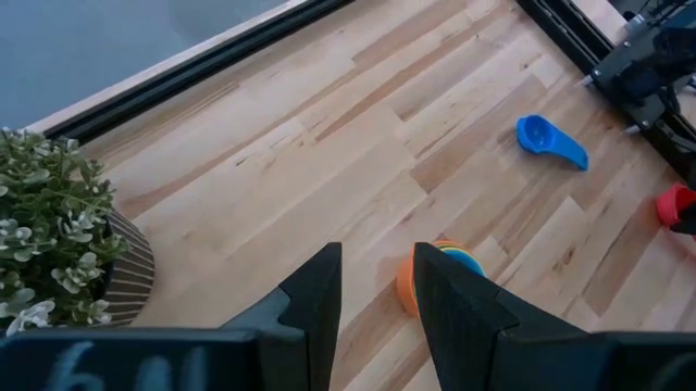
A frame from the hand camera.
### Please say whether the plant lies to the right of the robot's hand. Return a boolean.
False

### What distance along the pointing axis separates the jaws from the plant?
Close to 65mm.

